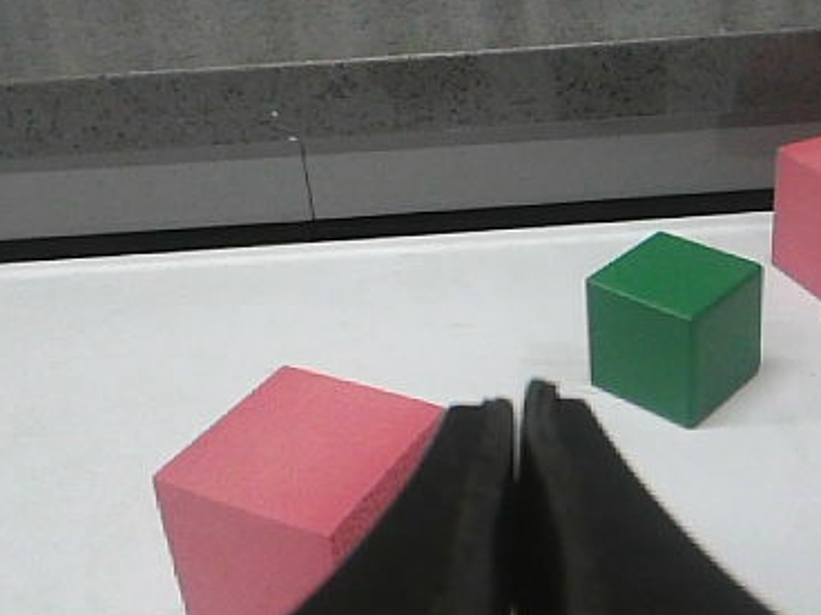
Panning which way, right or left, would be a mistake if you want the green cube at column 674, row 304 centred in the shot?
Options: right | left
left
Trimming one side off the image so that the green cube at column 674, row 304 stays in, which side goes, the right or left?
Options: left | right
left
